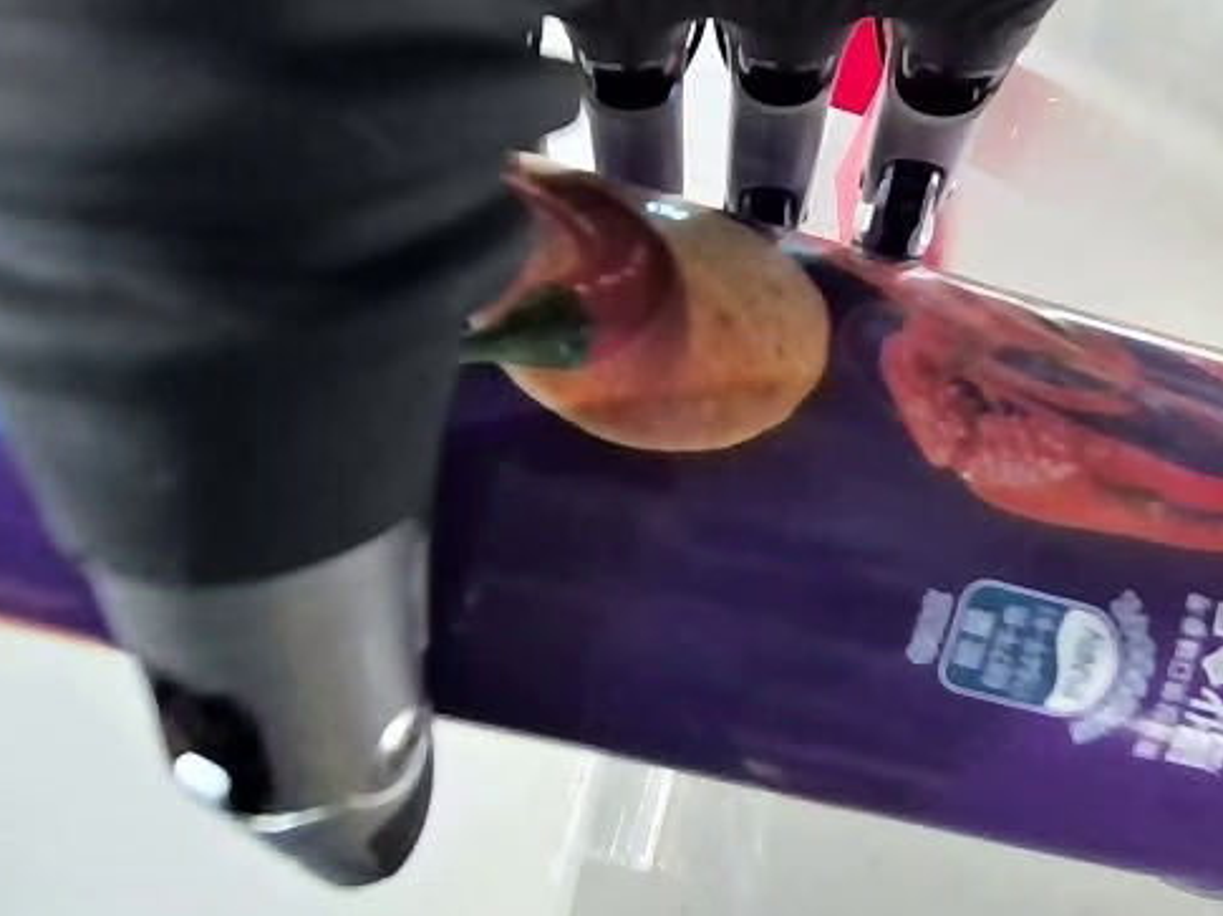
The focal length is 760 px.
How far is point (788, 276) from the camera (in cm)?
10.3
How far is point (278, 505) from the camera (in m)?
0.062
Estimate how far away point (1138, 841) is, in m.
0.096
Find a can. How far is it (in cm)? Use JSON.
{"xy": [808, 518], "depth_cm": 9.0}
